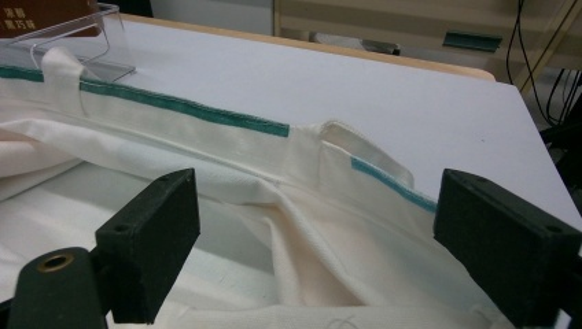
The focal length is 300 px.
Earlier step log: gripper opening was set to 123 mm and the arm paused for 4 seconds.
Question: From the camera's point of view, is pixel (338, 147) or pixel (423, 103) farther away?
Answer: pixel (423, 103)

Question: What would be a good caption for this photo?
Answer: A robot gripper poised over white fabric with green trim.

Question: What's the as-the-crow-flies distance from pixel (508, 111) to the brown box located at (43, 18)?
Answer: 51.4 cm

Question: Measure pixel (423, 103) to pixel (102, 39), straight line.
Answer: 36.9 cm

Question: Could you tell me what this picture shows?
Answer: Two dark gripper fingers reach over a piece of white cloth with green strips along its edge, lying on a pale tabletop with a clear plastic holder behind it.

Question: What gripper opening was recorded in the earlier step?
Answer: The gripper opening was recorded as 123 mm.

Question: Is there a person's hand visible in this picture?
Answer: No, there is no hand in view.

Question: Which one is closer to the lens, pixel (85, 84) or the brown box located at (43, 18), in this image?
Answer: pixel (85, 84)

